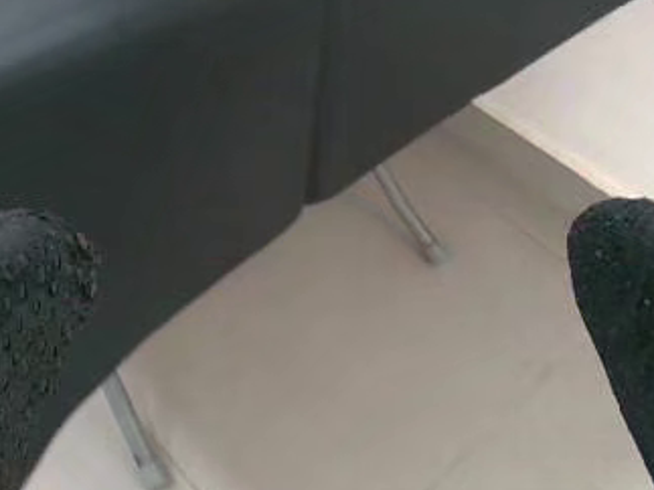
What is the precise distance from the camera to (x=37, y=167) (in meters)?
0.216

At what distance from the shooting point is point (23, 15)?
0.696 feet

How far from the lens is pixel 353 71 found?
303 mm

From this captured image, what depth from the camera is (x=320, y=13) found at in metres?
0.271

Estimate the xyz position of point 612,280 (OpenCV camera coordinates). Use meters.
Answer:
(0.032, 0.004, 0.096)

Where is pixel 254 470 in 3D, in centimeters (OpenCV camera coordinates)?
(-8.0, 24.1, 90.6)

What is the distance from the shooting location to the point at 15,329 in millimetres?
78

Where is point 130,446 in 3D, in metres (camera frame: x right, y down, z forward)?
(-0.212, 0.216, 0.893)

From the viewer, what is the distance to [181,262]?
0.288 meters

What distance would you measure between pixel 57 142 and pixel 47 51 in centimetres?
2.5

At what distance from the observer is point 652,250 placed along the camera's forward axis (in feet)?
0.292

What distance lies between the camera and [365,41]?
0.978 feet

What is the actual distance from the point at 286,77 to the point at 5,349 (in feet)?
0.696

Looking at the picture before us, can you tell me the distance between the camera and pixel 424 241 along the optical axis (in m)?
1.119
